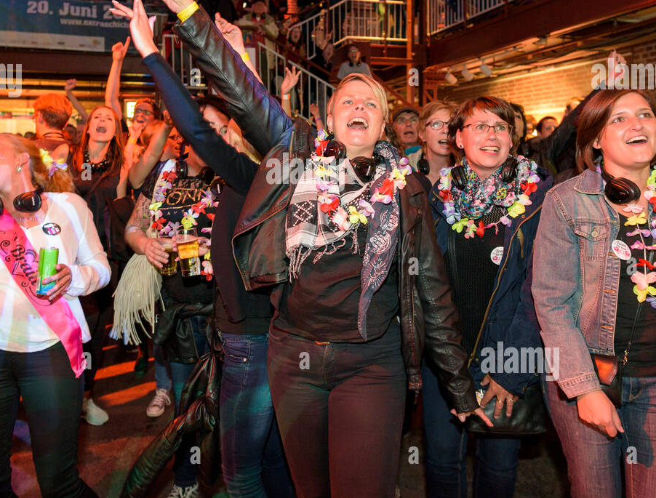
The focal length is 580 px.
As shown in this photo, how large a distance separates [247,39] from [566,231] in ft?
26.2

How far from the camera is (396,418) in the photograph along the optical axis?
6.68 ft

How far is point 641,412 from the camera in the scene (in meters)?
2.00

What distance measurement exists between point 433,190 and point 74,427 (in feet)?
6.07

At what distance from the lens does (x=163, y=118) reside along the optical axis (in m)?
3.79

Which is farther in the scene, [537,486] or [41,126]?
[41,126]

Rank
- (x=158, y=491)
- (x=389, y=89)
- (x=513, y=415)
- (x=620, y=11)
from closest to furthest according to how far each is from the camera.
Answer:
(x=513, y=415)
(x=158, y=491)
(x=620, y=11)
(x=389, y=89)

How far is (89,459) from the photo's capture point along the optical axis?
3.57 metres

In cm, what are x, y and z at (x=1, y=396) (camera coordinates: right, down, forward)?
(-125, 56, 221)

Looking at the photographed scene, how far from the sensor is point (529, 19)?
8.46 meters

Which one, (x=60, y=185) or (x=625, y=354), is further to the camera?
(x=60, y=185)

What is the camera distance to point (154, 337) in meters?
3.34

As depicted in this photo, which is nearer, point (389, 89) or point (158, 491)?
point (158, 491)

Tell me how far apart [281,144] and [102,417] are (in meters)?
2.88

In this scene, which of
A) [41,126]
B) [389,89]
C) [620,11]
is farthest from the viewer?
[389,89]

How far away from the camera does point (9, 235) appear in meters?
2.28

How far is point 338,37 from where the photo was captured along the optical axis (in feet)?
38.3

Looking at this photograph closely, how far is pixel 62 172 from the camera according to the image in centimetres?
263

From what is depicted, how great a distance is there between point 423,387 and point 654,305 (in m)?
0.97

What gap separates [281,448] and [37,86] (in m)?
11.5

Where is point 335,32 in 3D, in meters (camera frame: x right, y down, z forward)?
(0.16, -4.53, 11.78)

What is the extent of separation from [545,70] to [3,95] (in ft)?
39.3

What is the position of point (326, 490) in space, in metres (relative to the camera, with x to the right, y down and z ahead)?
(-0.01, 0.85, 2.12)
